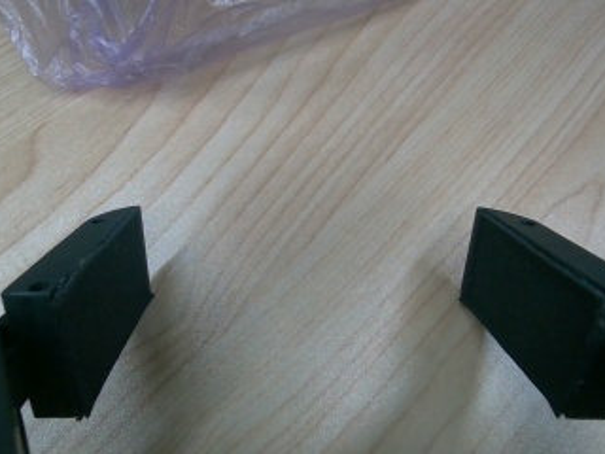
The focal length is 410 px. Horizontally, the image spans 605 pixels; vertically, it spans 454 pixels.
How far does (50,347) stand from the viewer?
0.06 metres

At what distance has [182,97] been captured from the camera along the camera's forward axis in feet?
0.42

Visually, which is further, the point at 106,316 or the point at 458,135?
the point at 458,135

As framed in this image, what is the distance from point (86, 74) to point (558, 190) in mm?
151

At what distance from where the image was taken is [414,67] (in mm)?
141

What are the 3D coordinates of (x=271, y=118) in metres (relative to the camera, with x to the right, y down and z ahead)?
(-0.010, -0.034, 0.128)

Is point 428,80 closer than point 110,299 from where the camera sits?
No

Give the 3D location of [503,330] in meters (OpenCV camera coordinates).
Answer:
(0.039, 0.020, 0.082)

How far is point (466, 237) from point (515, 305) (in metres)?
0.04

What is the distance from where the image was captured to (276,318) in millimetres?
101

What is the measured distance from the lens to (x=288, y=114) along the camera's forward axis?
5.08 inches

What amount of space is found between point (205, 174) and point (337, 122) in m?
0.04

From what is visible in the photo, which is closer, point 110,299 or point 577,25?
point 110,299

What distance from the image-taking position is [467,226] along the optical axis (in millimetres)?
116

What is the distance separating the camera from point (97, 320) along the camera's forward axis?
0.07 metres

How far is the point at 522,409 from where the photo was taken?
0.10 metres

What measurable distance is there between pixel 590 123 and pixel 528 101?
20 millimetres
